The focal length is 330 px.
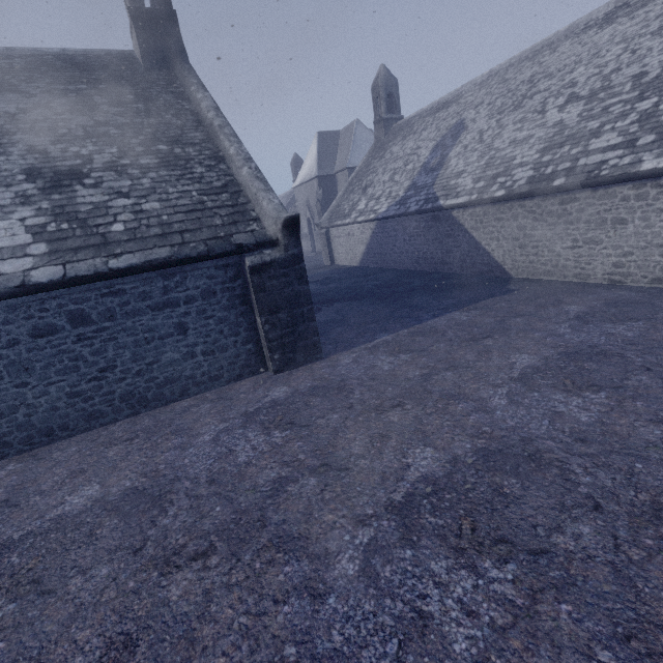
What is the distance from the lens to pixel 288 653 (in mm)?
2496

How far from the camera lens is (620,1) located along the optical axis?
1226 cm

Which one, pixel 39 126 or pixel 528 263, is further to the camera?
pixel 528 263

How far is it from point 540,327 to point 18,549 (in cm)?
946

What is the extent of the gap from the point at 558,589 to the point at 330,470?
8.06 ft

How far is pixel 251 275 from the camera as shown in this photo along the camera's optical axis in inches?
267

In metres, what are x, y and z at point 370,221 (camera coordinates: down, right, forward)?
(-6.44, 2.27, 19.34)

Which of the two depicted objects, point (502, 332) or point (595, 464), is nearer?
point (595, 464)

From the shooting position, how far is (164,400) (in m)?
6.90

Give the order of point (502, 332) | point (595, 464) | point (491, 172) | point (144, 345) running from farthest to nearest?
point (491, 172), point (502, 332), point (144, 345), point (595, 464)

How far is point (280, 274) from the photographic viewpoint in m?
6.98

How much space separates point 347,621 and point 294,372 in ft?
16.6

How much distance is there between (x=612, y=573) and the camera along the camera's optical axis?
263 cm

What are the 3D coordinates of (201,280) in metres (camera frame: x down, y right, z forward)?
(-1.04, -2.64, 6.72)

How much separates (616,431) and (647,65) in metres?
12.2

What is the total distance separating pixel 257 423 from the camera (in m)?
5.66

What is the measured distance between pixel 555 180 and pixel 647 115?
2.35 m

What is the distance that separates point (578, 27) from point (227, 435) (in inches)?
788

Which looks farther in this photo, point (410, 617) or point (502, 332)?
point (502, 332)

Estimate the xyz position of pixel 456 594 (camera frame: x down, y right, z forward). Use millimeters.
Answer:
(2121, 1008, 2678)

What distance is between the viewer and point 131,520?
159 inches

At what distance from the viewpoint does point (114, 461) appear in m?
5.30

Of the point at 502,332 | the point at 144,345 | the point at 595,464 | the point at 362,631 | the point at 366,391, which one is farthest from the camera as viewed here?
the point at 502,332
